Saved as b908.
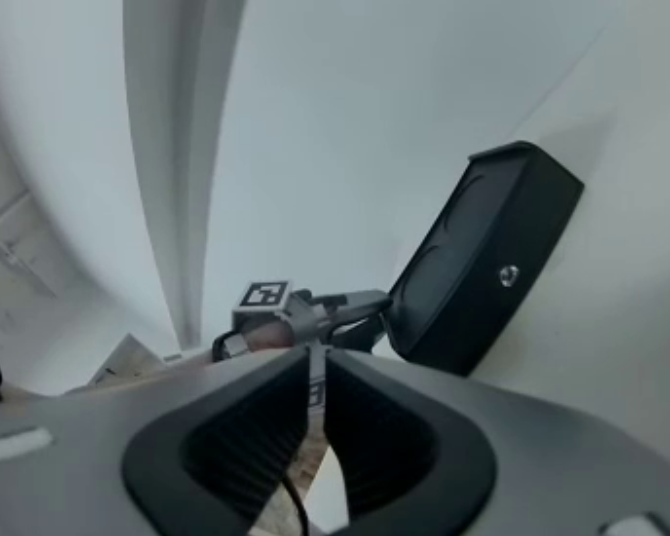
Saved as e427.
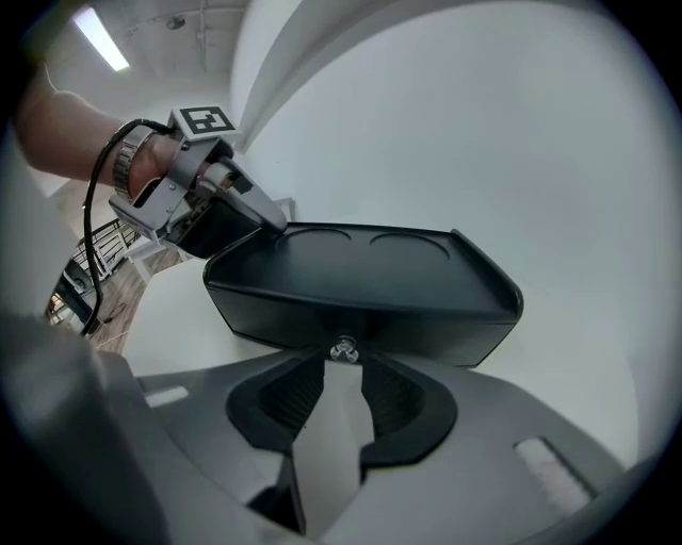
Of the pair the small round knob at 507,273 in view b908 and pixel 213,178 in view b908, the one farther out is pixel 213,178 in view b908.
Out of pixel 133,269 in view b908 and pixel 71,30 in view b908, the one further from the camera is pixel 133,269 in view b908.
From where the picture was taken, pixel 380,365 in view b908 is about 9.7 centimetres away.
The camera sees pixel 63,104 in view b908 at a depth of 56.4 centimetres.
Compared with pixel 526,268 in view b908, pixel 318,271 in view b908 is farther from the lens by 67.1 centimetres.
